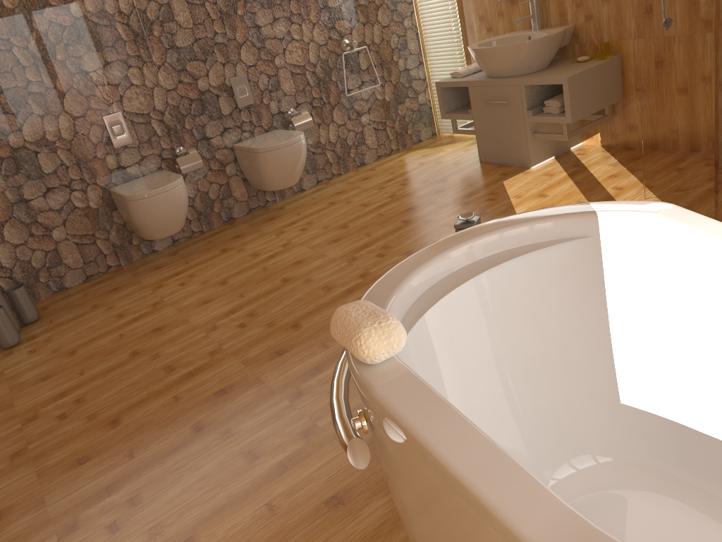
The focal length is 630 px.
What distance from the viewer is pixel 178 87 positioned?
406 centimetres

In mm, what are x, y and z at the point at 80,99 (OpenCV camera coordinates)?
(-1685, -1032, 3758)

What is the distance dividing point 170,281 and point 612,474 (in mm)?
2780

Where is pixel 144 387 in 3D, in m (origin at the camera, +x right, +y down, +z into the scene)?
(-0.91, 0.49, 2.61)

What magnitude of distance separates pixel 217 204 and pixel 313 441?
8.86 feet

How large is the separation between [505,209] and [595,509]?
2.21 m

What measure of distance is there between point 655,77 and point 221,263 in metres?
2.51

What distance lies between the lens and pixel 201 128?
4.21m

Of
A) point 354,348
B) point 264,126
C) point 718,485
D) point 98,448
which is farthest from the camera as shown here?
point 264,126

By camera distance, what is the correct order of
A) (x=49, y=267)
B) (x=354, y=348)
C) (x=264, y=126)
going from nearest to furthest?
(x=354, y=348) → (x=49, y=267) → (x=264, y=126)

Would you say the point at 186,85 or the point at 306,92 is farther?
the point at 306,92

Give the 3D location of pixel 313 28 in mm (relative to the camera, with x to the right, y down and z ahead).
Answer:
(-344, -1748, 4513)

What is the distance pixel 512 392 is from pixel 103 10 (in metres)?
3.43

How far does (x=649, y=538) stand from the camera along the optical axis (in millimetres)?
1392

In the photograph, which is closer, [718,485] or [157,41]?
[718,485]

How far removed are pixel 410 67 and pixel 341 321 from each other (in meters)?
4.34

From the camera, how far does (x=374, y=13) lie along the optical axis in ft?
15.6

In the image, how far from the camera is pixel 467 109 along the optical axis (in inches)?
175

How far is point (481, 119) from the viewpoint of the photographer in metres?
4.22

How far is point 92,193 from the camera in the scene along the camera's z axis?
12.8 ft

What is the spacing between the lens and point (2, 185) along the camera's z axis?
3.62 meters

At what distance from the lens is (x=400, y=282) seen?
136cm
